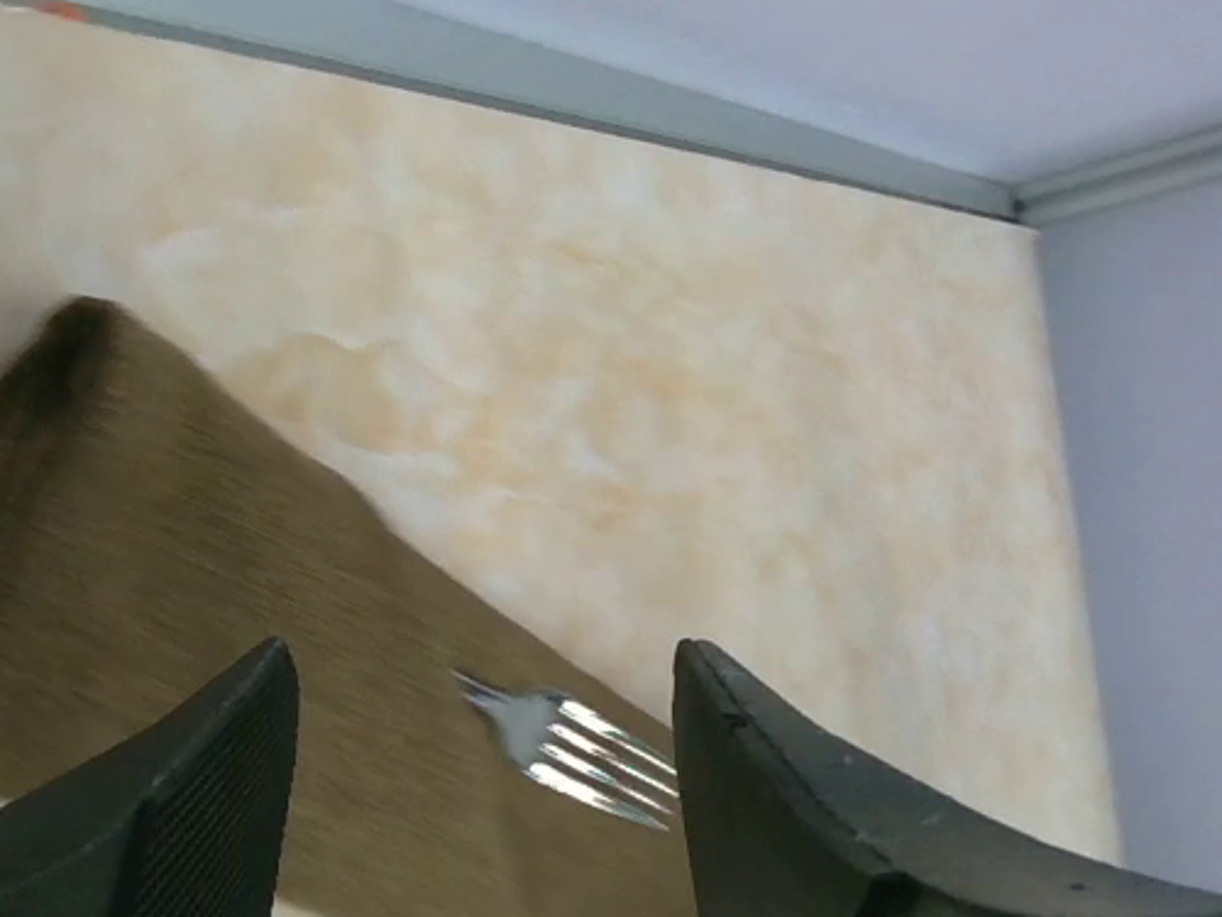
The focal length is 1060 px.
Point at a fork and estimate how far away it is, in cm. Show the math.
Pixel: (570, 751)
Opposite edges: (545, 786), (585, 705)
Apparent size = √((585 − 545)² + (786 − 705)²) = 90 px
Real size ≈ 2.4 cm
Depth = focal length × real size ÷ apparent size = 1060 × 2.4 ÷ 90 = 28.3 cm
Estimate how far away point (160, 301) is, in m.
0.221
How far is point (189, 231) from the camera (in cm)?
22.8
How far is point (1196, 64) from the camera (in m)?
0.546
